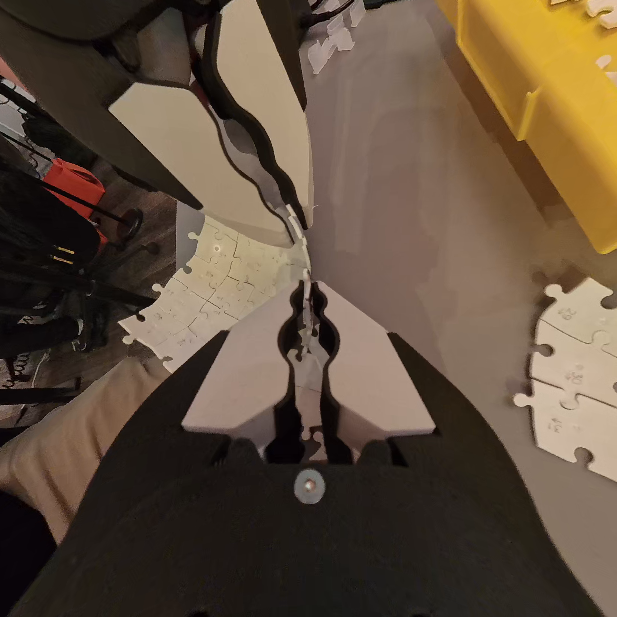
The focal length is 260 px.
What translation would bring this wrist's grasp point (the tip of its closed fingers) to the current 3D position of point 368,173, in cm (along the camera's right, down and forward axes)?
(4.1, -8.0, 2.9)

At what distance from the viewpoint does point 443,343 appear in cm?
13.5

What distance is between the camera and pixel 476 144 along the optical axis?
152 mm

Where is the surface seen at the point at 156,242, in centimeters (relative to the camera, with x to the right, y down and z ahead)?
(-91.1, -39.6, 155.3)

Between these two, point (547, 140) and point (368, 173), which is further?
point (368, 173)

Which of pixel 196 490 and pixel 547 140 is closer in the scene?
pixel 196 490

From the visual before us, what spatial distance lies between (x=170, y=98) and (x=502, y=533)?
0.15 metres

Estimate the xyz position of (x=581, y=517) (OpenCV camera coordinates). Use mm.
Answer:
(104, 80, 98)

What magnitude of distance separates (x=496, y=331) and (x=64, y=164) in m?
2.80

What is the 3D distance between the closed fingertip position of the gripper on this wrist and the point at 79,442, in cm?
31.3

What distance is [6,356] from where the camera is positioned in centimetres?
123.8

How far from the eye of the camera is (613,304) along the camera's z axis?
0.11 metres

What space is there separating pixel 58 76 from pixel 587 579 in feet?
0.79

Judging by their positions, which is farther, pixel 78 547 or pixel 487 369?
pixel 487 369

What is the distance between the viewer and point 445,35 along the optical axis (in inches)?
7.09

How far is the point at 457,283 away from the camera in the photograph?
0.14 meters

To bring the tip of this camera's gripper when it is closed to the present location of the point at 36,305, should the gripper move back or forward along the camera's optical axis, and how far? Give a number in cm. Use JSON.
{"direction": "forward", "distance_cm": 103.0}

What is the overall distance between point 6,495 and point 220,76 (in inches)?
16.30

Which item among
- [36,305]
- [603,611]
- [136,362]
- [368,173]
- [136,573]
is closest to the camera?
[136,573]

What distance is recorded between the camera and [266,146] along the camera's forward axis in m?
0.12

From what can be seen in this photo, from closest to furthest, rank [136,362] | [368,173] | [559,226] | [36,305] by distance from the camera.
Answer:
1. [559,226]
2. [368,173]
3. [136,362]
4. [36,305]

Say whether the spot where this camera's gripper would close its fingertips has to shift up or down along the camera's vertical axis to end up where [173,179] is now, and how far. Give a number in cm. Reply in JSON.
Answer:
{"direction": "up", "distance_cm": 3.5}

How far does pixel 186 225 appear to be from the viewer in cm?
26.7

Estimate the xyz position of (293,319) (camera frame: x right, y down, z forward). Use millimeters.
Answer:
(-6, 4, 102)

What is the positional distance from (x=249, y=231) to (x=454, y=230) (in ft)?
0.37

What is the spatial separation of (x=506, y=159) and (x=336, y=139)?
118mm

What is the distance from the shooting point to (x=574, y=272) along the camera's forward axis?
117mm
